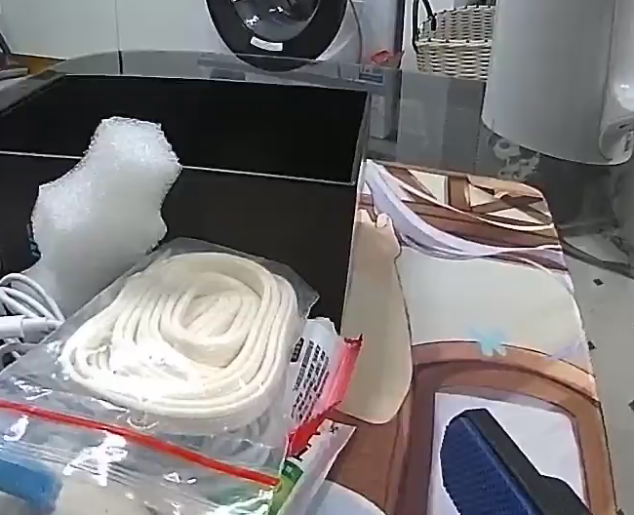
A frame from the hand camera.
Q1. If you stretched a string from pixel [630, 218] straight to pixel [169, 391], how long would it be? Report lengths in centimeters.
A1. 36.6 cm

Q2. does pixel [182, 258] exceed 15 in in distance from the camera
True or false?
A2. False

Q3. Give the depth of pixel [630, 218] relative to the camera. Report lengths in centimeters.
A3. 38.7 cm

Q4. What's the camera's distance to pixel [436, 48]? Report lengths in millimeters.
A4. 1151 mm

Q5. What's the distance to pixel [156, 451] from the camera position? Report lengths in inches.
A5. 4.9 in

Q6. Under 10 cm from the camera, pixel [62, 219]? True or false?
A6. False

